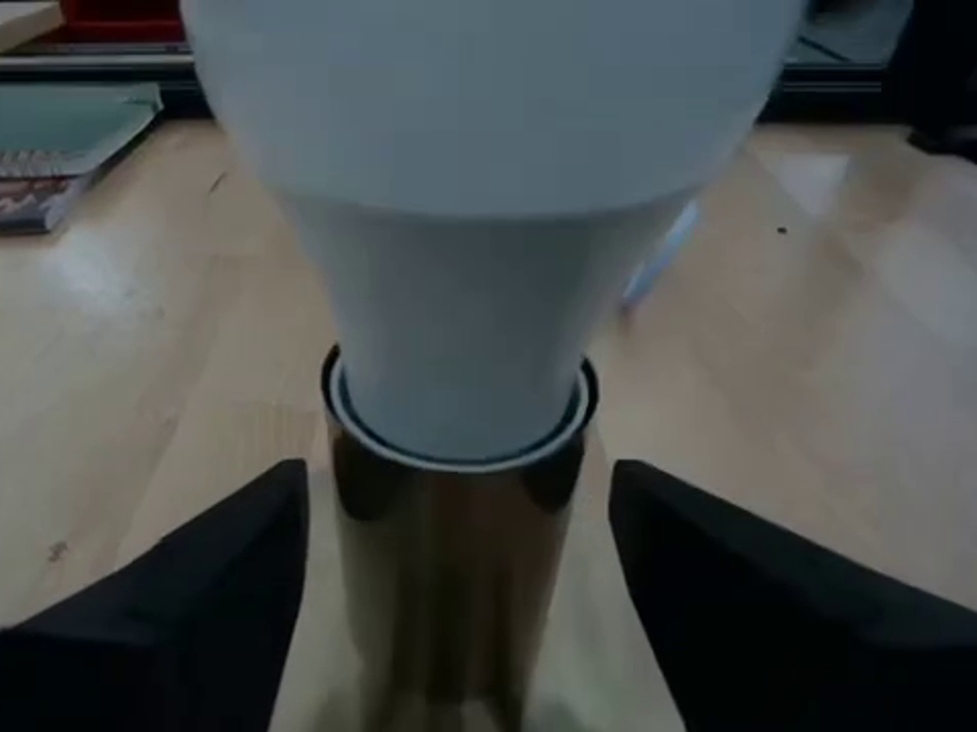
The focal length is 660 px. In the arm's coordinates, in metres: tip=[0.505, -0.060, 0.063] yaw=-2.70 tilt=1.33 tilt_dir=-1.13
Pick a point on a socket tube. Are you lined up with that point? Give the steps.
Socket tube: at (454, 537)
Spot straight below the gripper: (442, 682)
Error right in the image ≈ -0.001 m
Error up in the image ≈ -0.014 m, ignoring height (the point only appears above the landing spot because of the viewpoint)
Image right, in the arm's axes = (cos(yaw), sin(yaw)) = (cos(-2.70), sin(-2.70)) = (-0.904, -0.427)
Image up, in the arm's axes = (-sin(yaw), cos(yaw)) = (0.427, -0.904)
Move = error right * image right + error up * image up = -0.001 * (-0.904, -0.427) + (-0.014) * (0.427, -0.904) = (-0.005, 0.013) m
New position = tip + move = (0.505, -0.060) + (-0.005, 0.013) = (0.500, -0.047) m
Distance to move = sqrt((-0.005)^2 + 0.013^2) = 0.014 m
Lined up (within 0.02 m)? 0.014 < 0.02, so yes
